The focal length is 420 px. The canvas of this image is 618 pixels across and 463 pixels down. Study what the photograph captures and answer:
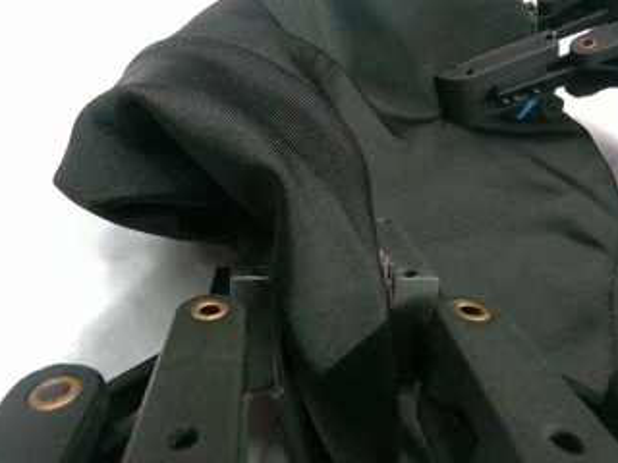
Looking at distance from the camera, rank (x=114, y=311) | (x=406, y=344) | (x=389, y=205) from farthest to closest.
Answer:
(x=389, y=205) > (x=114, y=311) > (x=406, y=344)

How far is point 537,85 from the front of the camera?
6.35 inches

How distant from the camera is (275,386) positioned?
79mm

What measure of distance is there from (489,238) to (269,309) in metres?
0.13

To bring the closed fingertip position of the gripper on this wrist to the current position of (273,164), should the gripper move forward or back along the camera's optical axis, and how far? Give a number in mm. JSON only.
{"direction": "back", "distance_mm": 38}

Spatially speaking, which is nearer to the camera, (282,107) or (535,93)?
(282,107)

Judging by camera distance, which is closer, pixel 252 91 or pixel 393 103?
pixel 252 91

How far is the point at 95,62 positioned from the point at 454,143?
14.4cm

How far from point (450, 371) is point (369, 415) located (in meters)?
0.02

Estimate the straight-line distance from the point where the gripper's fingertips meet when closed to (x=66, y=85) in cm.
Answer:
9.6

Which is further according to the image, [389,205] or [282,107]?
[389,205]

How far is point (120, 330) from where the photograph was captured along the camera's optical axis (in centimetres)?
10.5

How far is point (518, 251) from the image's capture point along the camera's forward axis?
0.580ft

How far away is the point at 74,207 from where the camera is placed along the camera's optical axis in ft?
0.37

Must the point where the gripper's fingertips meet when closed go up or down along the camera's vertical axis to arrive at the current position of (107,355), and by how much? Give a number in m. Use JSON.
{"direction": "down", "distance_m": 0.024}

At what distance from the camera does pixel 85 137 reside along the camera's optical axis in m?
0.08

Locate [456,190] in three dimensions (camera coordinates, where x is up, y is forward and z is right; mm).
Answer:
(17, 179, 61)

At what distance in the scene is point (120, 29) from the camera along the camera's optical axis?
0.15 m

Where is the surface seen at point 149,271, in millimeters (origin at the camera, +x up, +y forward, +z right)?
(-10, 102, -40)

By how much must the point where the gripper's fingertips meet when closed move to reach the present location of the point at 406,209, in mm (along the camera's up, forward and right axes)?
(16, 52, 37)

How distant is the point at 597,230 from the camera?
0.20m

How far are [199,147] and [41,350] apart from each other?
0.07 m

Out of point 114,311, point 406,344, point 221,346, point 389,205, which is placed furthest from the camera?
point 389,205

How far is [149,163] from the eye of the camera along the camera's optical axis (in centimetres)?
8.5

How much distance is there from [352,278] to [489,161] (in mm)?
142

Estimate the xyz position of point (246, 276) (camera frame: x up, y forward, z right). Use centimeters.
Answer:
(-0.9, 7.9, -1.2)

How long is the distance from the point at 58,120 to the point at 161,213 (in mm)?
57
